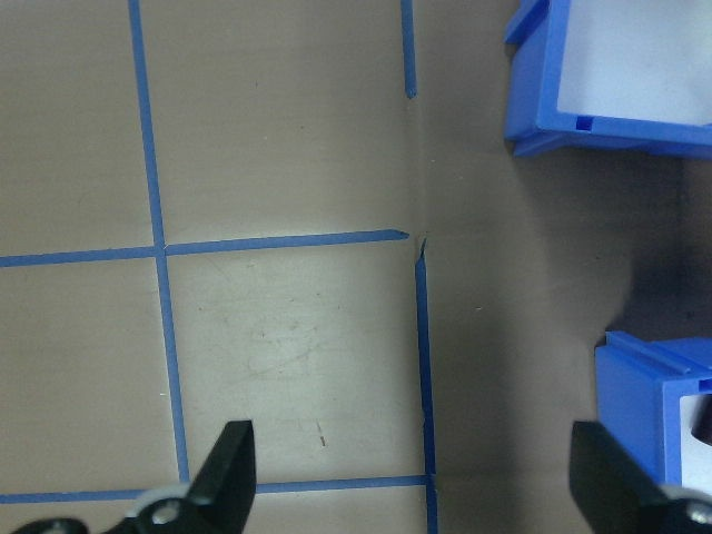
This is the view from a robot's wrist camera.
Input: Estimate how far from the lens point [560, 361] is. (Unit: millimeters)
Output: 489 millimeters or so.
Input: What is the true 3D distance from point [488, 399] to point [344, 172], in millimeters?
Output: My estimate is 256 millimeters.
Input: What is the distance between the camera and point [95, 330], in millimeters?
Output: I'd estimate 498 millimeters.
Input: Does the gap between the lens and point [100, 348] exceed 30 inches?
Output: No.
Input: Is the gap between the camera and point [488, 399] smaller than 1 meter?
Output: Yes.
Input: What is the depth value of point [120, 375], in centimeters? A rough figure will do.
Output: Point [120, 375] sits about 50 centimeters away.
